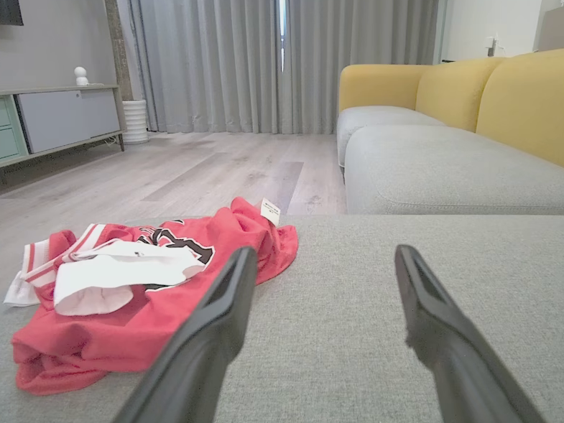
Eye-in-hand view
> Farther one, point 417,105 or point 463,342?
point 417,105
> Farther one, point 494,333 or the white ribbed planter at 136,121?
the white ribbed planter at 136,121
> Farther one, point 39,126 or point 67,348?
point 39,126
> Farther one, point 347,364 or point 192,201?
point 192,201
